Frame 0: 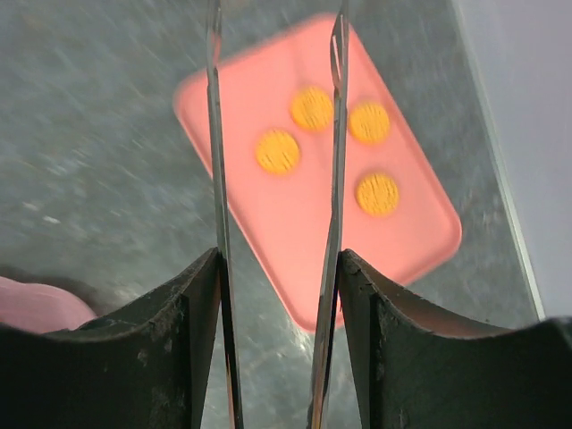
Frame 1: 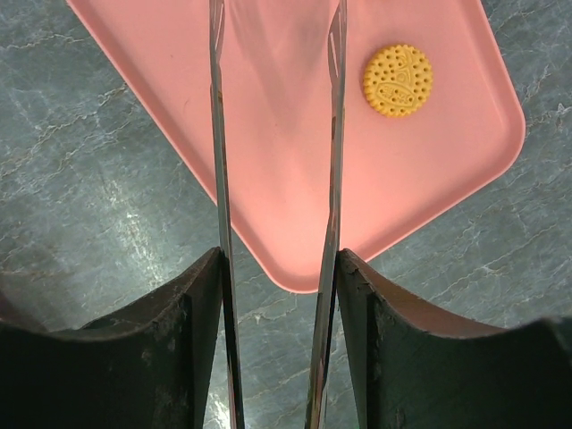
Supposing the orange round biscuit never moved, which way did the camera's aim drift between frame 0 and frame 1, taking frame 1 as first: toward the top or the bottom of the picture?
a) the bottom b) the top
b)
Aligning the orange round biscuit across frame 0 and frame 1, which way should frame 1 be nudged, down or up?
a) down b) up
a)
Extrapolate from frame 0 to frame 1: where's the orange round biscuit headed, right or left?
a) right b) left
a)
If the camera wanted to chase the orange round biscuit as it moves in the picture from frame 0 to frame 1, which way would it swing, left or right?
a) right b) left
a)
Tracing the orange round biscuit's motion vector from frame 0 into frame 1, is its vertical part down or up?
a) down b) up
b)
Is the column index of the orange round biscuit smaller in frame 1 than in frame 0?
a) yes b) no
b)
